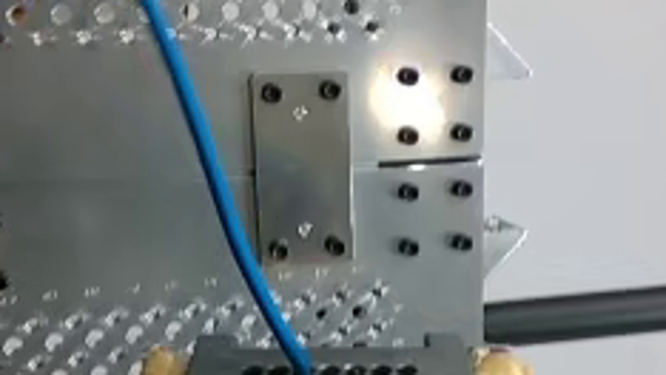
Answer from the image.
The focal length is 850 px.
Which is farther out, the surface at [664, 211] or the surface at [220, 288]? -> The surface at [664, 211].
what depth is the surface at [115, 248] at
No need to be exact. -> 436 millimetres.
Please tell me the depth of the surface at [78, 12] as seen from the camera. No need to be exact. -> 417 millimetres.
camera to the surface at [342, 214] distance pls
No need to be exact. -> 454 millimetres.
